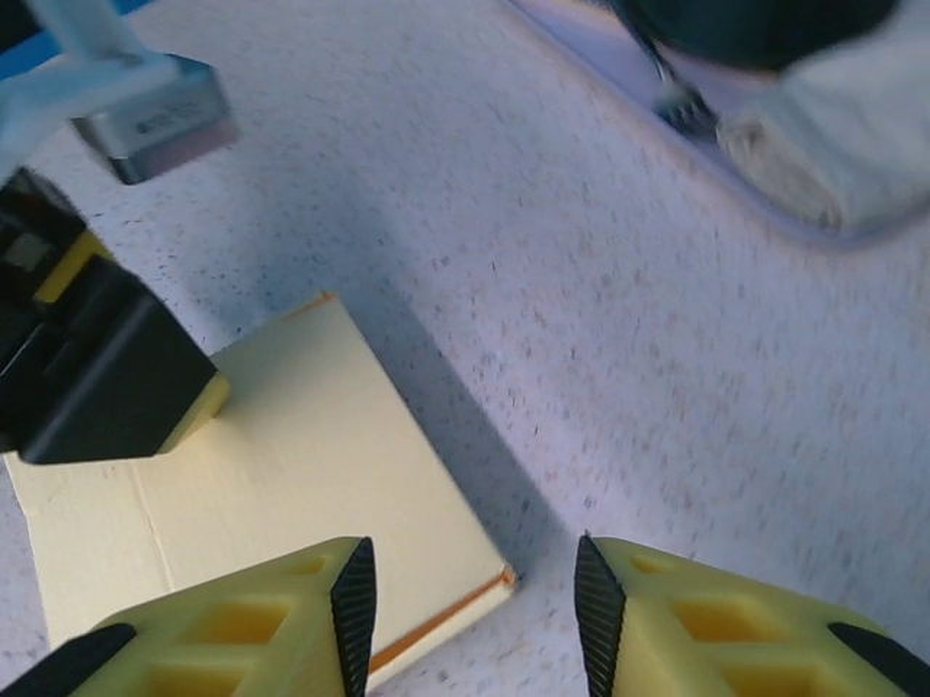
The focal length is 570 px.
How far ahead of the fingertips is the towel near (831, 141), measured along the gripper's pointing direction? Answer in inches. 8.1 inches
For alignment with the towel, is a left correction of the hand required? no
